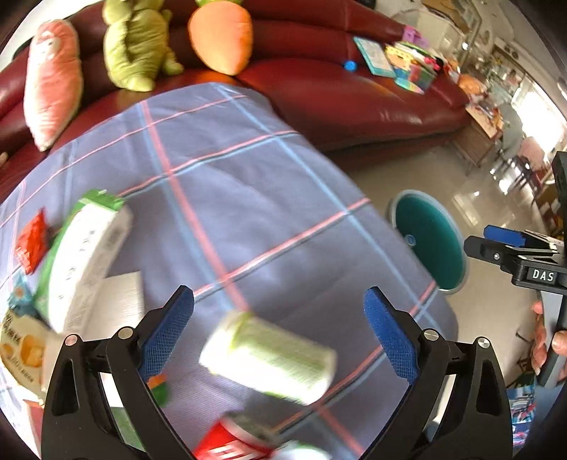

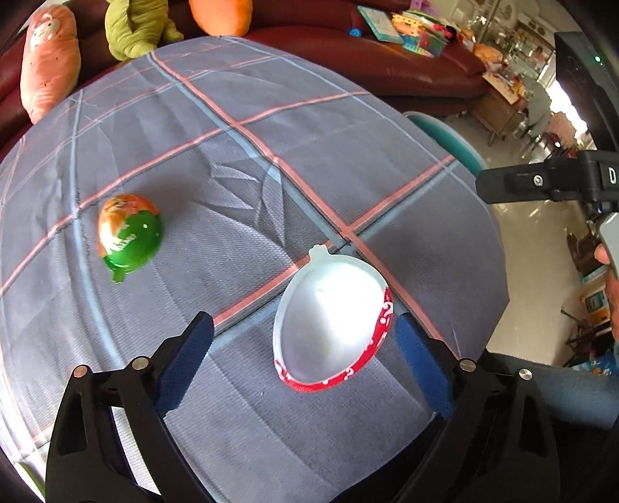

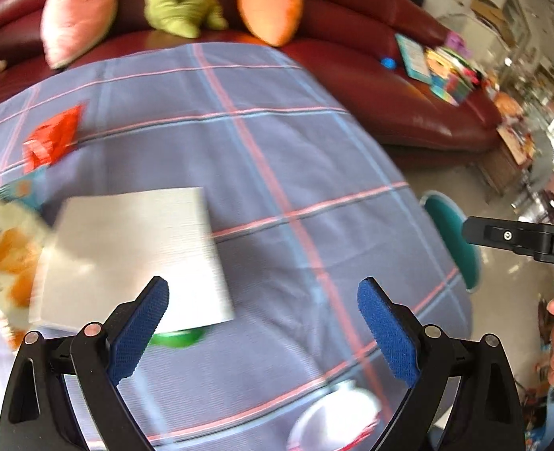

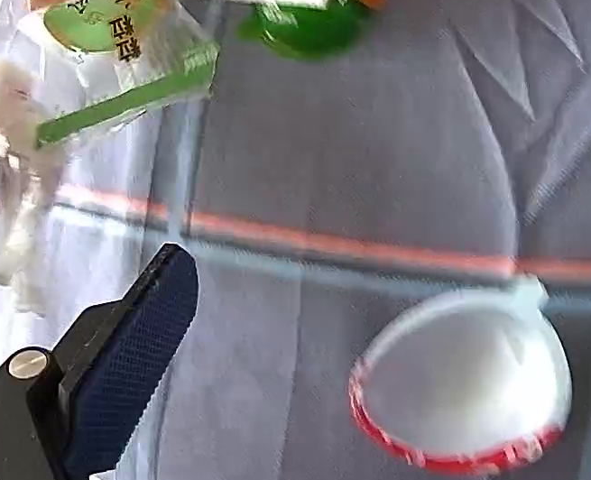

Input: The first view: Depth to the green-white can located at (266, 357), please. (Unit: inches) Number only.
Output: 4.9
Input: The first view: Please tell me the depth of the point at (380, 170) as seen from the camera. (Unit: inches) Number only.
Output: 41.4
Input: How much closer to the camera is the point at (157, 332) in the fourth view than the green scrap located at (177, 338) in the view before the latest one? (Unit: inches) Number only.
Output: 1.7
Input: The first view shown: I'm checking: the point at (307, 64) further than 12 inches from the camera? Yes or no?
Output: Yes
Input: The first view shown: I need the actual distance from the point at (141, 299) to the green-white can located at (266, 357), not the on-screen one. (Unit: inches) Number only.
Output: 5.3
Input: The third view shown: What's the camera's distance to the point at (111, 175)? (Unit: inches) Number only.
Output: 8.0
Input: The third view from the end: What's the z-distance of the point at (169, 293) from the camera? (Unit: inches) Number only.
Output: 4.8
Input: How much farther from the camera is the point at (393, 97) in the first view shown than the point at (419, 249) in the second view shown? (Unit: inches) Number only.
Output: 20.7
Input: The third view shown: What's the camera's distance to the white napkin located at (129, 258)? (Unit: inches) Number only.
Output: 6.4
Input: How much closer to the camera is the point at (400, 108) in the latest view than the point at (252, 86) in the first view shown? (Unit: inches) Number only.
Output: 15.3
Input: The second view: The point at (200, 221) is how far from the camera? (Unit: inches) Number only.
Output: 5.8
